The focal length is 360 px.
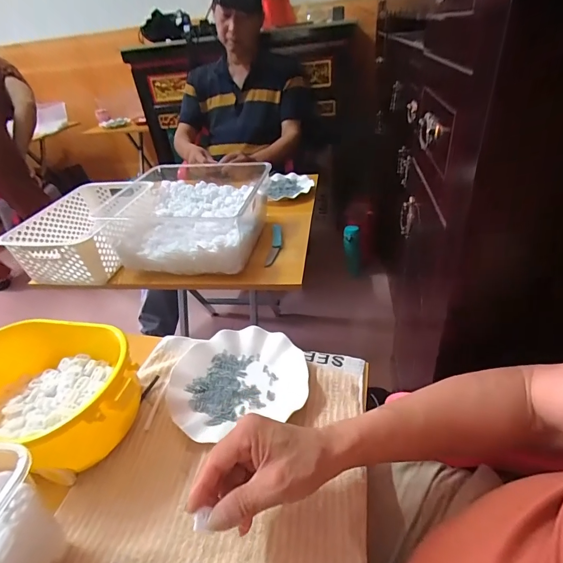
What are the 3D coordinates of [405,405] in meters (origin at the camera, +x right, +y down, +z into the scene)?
(0.131, 0.130, 0.376)

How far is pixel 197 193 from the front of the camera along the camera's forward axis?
85.1 centimetres

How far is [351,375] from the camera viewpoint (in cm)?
48.2

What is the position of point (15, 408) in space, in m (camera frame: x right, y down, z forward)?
(-0.337, 0.161, 0.453)

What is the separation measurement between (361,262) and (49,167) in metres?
2.203

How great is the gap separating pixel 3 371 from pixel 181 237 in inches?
14.46

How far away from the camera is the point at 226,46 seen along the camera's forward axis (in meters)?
1.243

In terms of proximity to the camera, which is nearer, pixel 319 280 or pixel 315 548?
pixel 315 548

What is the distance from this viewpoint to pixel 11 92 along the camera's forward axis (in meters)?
1.447

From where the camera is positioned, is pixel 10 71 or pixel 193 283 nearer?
pixel 193 283

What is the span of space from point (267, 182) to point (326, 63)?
69.3cm

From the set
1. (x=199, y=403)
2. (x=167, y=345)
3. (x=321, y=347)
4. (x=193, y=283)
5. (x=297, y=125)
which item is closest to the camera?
(x=199, y=403)

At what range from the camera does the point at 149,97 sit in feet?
5.196

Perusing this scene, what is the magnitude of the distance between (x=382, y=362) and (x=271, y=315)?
0.491m

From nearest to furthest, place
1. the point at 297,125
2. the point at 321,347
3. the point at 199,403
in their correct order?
the point at 199,403 → the point at 297,125 → the point at 321,347

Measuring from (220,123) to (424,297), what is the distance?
1058mm

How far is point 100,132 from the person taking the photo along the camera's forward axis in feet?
6.985

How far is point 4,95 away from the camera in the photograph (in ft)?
4.742

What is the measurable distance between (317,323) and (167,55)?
4.011 feet

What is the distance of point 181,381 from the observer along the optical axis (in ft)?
1.587

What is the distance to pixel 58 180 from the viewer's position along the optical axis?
246.0cm

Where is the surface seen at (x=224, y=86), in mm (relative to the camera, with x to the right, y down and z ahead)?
(-212, -725, 1329)

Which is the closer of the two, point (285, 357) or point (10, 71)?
point (285, 357)
